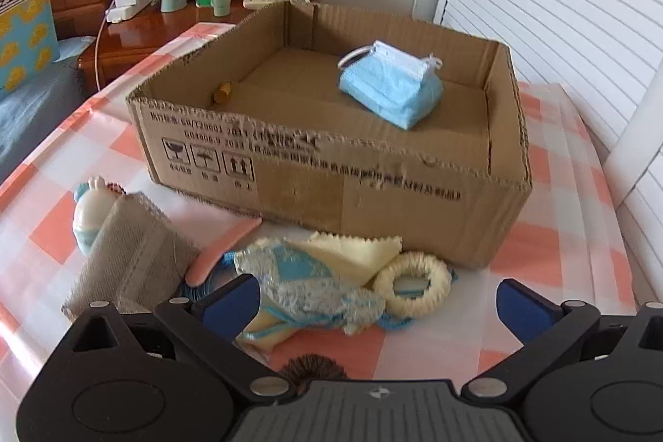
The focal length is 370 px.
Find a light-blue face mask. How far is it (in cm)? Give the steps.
Location: (398, 85)
Endpoints: (371, 110), (406, 53)
Size in pixels = √((406 - 371)² + (110 - 53)²) = 67 px
True size ≈ 5.7 cm
Depth = focal length × true size / size in pixels = 370 × 5.7 / 67 = 31.5 cm
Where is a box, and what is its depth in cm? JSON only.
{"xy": [291, 148], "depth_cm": 19.1}
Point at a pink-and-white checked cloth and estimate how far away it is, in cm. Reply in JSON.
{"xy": [564, 247], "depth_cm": 25.9}
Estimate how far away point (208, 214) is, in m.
0.237
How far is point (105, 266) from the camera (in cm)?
15.8
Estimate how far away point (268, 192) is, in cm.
21.9
